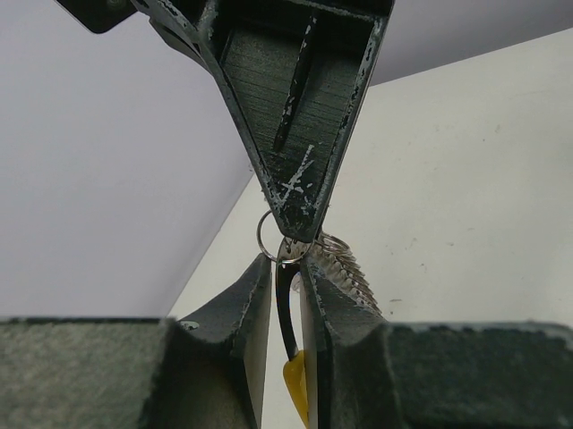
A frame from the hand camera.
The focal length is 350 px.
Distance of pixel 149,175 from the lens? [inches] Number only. 28.2
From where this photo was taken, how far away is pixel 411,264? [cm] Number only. 44.8
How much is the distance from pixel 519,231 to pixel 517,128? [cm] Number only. 17.1
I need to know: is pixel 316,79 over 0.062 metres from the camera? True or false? True.
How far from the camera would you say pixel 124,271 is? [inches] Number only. 26.9
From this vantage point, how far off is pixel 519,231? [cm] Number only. 38.9
